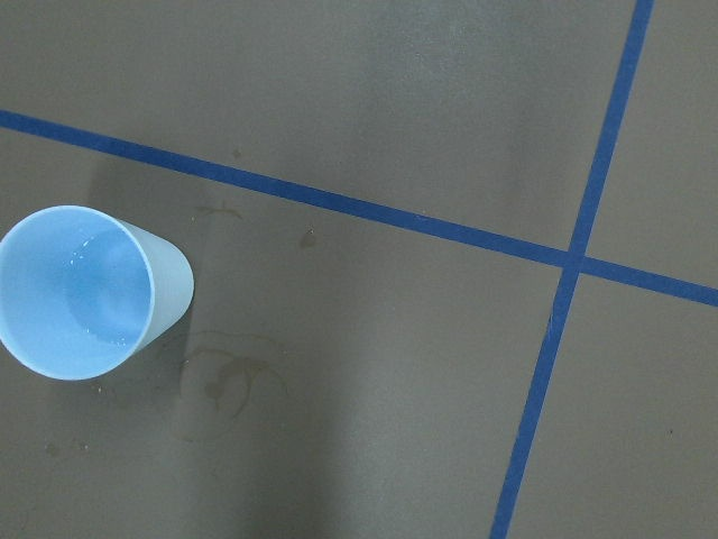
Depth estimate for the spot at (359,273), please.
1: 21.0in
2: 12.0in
2
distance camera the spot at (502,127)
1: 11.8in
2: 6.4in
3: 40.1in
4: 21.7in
1
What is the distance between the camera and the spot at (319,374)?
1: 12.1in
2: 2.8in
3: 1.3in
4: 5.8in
1
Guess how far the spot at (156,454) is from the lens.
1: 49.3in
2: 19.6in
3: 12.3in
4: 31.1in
3
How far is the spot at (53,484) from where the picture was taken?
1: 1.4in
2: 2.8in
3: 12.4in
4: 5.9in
3
